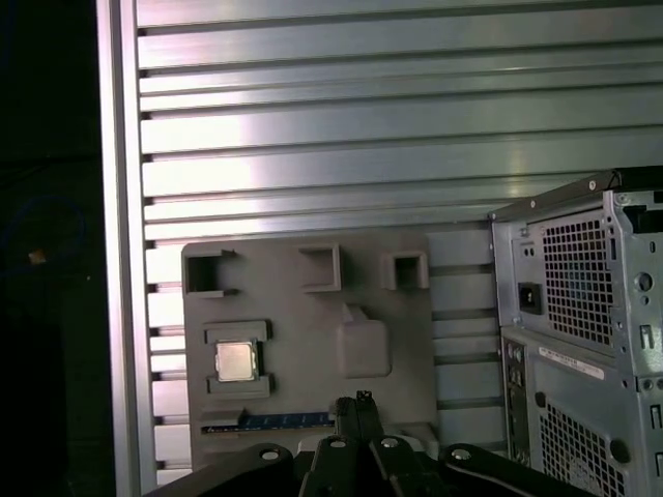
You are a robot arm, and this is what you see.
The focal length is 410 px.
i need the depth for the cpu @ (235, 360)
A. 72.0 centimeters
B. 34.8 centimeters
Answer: B.
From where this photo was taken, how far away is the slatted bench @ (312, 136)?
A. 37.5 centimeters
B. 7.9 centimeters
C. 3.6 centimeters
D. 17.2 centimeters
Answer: A.
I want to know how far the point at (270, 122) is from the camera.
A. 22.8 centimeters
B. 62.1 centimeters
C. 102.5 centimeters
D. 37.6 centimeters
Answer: D.
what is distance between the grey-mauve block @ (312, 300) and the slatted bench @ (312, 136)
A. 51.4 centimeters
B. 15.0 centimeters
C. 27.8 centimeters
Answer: B.
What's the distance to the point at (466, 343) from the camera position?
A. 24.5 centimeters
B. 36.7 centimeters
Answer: B.
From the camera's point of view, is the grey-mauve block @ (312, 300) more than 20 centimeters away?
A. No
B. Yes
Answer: B.
